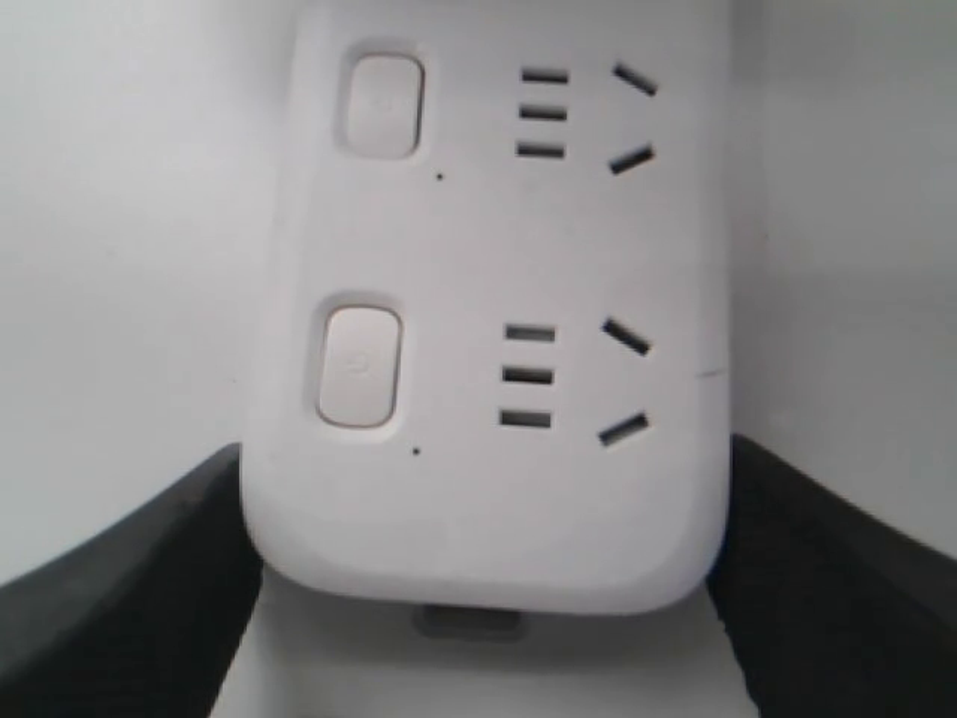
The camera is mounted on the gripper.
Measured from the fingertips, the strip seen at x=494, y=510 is 23 mm away.
